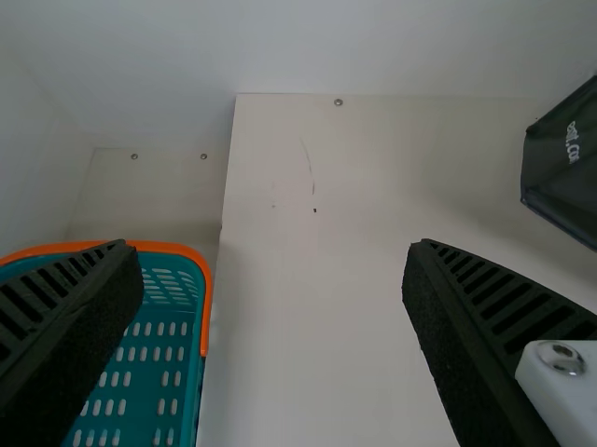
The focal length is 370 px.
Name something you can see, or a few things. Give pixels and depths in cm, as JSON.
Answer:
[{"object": "teal basket", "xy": [169, 248], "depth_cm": 42.8}]

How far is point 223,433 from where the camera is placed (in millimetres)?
379

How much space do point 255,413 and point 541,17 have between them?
24.37 inches

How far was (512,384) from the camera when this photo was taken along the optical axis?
6.5 centimetres

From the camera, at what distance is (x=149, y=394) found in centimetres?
50.0

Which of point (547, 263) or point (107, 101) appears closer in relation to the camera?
point (547, 263)

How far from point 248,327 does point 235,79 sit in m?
0.39

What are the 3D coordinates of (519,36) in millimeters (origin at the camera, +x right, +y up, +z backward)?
(314, 258, -512)

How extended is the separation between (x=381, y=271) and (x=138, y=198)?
0.47 meters

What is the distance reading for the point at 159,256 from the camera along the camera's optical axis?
1.412 feet

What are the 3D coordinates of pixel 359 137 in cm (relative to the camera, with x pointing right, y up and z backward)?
(9.5, 12.5, -56.7)

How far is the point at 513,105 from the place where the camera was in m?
0.60

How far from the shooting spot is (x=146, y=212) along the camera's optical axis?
669 millimetres

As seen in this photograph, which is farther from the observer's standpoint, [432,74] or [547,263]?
[432,74]

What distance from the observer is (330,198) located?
0.52 meters

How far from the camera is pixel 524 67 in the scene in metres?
0.56

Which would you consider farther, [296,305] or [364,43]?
[364,43]

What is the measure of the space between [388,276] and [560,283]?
0.721 ft
